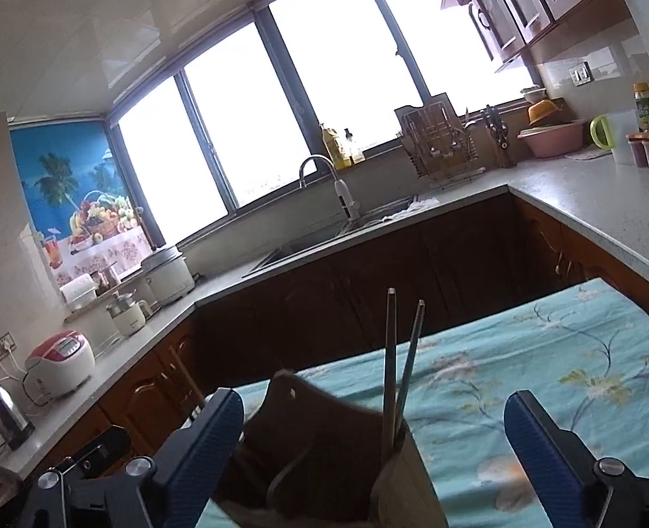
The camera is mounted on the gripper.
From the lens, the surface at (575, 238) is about 63 centimetres away.
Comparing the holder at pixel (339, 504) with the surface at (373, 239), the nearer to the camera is the holder at pixel (339, 504).
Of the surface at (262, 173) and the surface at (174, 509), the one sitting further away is the surface at (262, 173).
